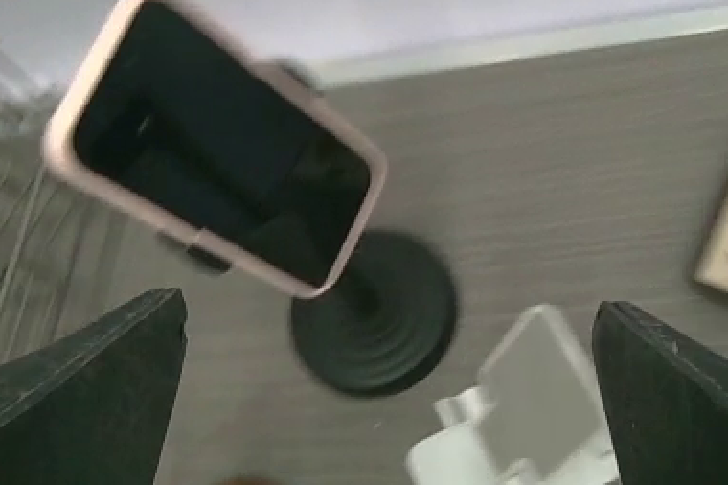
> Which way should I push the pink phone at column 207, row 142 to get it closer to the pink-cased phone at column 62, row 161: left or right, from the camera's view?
Left
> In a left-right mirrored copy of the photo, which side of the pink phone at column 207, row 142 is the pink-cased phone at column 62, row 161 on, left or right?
Right
